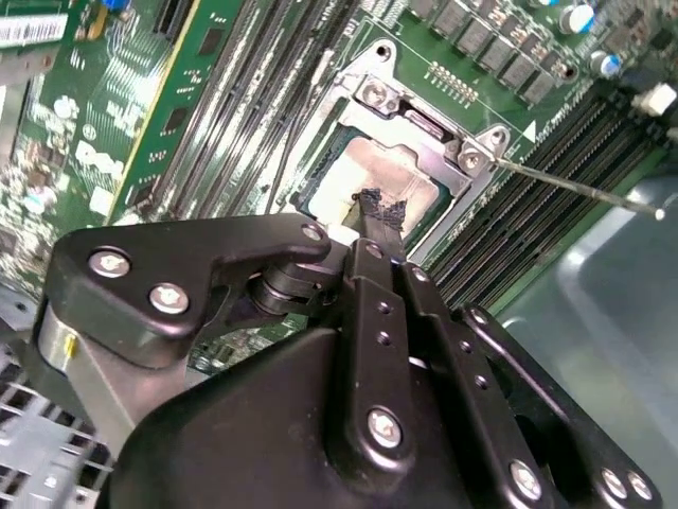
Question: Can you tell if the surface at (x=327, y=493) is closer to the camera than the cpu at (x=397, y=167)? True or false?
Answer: true

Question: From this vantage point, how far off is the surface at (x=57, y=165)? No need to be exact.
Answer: 17 cm

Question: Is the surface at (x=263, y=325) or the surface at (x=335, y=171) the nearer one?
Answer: the surface at (x=263, y=325)

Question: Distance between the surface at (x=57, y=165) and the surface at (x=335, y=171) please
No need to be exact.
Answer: 12 cm

